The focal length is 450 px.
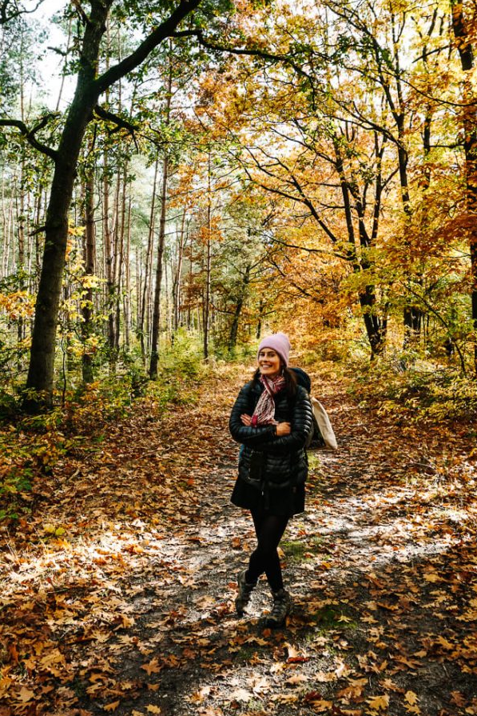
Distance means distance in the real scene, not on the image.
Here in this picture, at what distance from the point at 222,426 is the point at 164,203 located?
8432mm

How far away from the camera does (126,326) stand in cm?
2051

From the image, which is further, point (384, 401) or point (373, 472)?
point (384, 401)

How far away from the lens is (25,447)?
23.9 ft

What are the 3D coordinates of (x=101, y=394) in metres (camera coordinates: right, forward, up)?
(-3.35, 11.17, -0.84)

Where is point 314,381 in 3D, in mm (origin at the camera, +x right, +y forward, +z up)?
(3395, 19851, -970)

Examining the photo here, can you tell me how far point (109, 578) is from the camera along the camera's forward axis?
498 cm

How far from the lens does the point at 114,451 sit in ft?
28.7

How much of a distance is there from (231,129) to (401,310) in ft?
25.9

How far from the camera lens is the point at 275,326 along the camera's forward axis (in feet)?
114

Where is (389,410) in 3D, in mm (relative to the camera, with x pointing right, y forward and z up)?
(3993, 11778, -1333)

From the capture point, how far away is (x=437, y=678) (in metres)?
3.38

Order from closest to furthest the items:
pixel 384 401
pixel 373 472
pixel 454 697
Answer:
1. pixel 454 697
2. pixel 373 472
3. pixel 384 401

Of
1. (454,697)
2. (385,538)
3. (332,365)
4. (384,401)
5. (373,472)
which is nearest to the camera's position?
(454,697)

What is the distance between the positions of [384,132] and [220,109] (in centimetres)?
558

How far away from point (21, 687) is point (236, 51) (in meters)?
10.3

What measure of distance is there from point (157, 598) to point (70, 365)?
858cm

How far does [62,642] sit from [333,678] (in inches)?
88.5

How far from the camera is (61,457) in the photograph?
7794 mm

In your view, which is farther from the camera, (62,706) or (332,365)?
(332,365)

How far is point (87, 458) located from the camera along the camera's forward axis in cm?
810

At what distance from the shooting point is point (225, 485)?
790 centimetres
